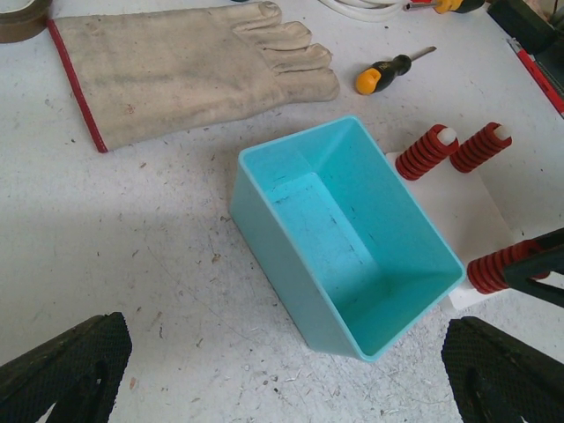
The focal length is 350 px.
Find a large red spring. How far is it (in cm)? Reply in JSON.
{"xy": [429, 150], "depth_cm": 30.8}
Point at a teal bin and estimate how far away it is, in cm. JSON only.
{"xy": [355, 260], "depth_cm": 29.2}
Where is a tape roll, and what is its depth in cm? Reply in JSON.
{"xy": [22, 24], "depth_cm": 25.5}
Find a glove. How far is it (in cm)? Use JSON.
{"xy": [152, 75], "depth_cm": 27.8}
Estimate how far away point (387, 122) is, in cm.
38.5
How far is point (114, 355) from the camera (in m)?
0.088
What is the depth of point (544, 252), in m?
0.223
